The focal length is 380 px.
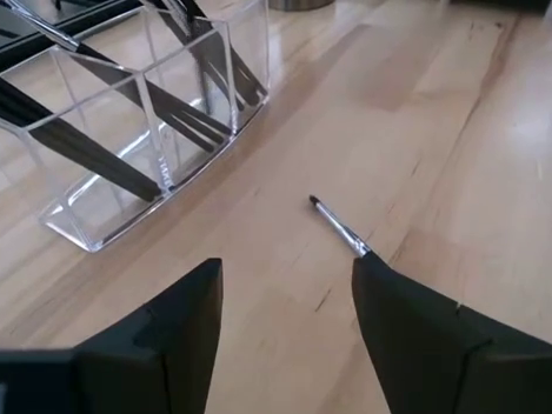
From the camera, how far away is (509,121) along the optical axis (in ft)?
0.90

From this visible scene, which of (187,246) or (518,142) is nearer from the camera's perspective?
(187,246)

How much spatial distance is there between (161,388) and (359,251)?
0.15 m

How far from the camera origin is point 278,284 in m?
0.18

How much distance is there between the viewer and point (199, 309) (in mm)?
76

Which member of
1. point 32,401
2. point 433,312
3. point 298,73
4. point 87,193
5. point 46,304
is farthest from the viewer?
point 298,73

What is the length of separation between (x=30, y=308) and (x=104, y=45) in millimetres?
311

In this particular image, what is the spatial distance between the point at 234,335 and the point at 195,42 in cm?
16.7

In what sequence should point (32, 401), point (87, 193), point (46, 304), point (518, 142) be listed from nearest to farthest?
point (32, 401) < point (46, 304) < point (87, 193) < point (518, 142)

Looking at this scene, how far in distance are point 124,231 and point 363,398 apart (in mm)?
146

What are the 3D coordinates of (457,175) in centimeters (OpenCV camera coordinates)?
(11.0, -1.9, 23.7)

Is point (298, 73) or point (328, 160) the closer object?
point (328, 160)

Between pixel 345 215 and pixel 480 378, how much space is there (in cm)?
16.0

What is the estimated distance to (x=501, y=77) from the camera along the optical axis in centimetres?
32.0

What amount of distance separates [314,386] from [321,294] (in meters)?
0.04

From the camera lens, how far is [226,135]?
0.27m

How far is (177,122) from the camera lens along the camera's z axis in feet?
0.80

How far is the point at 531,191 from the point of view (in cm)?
22.6

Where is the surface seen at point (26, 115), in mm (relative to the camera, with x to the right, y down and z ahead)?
(-121, -44, 178)

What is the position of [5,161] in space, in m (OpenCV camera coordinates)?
(-0.189, -0.032, 0.254)

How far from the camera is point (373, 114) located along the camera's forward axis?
0.28 metres

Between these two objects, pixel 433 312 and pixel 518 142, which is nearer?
pixel 433 312

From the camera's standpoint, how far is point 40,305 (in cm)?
17.6
